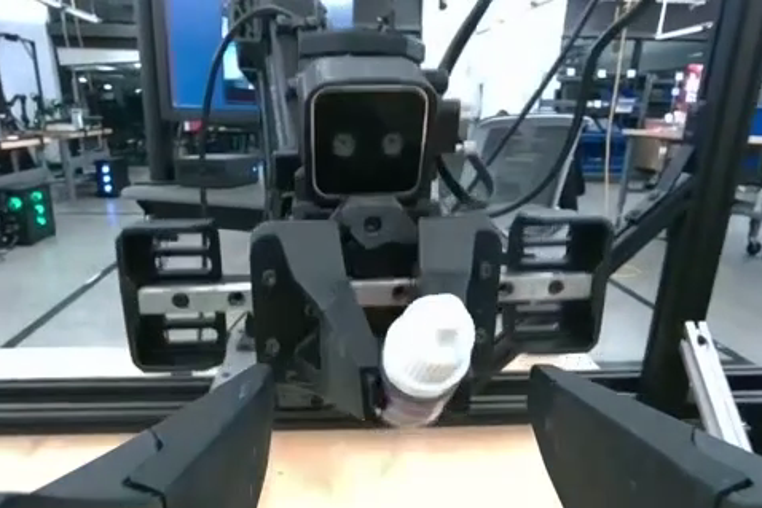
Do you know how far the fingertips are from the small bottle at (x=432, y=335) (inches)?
0.6 in.

